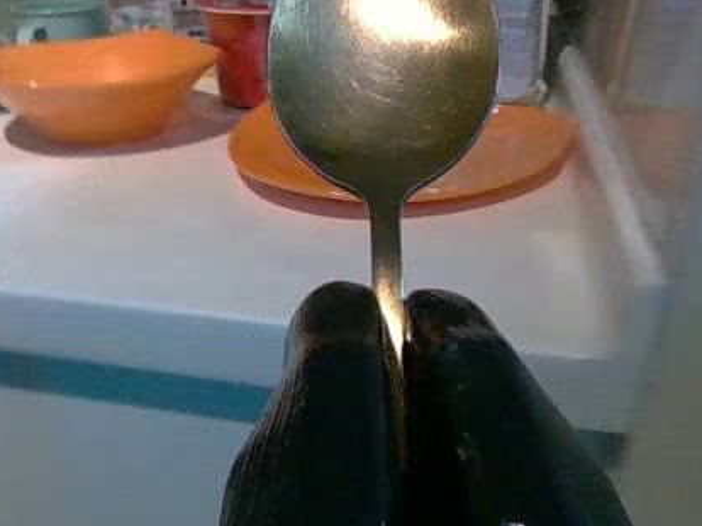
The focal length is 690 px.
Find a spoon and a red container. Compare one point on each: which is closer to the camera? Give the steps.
Spoon: pixel (382, 44), depth: about 11.4 cm
Red container: pixel (236, 27), depth: about 54.0 cm
Compare the depths: 11.4 < 54.0
Answer: spoon
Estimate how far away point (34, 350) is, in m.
0.318
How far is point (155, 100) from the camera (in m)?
0.473
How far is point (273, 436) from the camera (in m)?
0.067
